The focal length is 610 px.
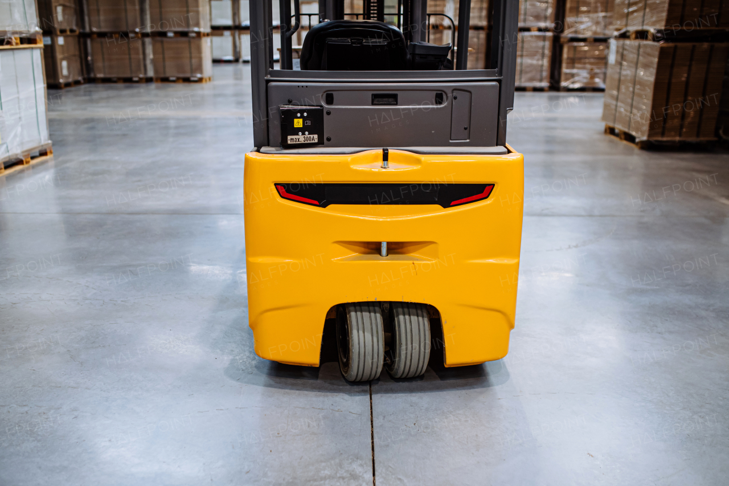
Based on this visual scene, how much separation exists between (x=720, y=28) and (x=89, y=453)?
27.1ft

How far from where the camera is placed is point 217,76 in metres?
17.9

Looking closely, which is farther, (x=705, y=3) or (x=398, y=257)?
(x=705, y=3)

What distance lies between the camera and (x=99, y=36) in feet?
50.4

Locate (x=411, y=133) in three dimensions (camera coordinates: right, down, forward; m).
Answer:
(0.19, -0.44, 2.46)

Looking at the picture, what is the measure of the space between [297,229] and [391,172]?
1.33 ft

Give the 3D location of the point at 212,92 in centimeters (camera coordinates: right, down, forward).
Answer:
(-348, -345, 1391)

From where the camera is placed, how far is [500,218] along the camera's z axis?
7.50 ft

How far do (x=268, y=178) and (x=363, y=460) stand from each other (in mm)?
1044

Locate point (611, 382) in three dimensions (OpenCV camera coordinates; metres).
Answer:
(1.07, 0.60, 2.63)

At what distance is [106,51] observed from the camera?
1552 centimetres

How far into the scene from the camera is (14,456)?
2.12 m

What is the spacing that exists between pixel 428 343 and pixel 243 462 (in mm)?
855

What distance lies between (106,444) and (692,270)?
11.7 ft

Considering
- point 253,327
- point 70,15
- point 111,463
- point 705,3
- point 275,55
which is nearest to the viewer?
point 111,463

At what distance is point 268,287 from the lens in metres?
2.35

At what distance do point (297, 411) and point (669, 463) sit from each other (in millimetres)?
1353

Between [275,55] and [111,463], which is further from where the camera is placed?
[275,55]

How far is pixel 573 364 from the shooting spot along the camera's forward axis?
9.11 feet

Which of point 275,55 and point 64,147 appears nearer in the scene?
point 64,147

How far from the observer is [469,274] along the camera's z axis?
2.34 metres

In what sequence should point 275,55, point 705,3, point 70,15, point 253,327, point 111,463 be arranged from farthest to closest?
point 275,55 → point 70,15 → point 705,3 → point 253,327 → point 111,463

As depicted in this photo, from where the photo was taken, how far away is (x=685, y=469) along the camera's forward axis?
2088 millimetres
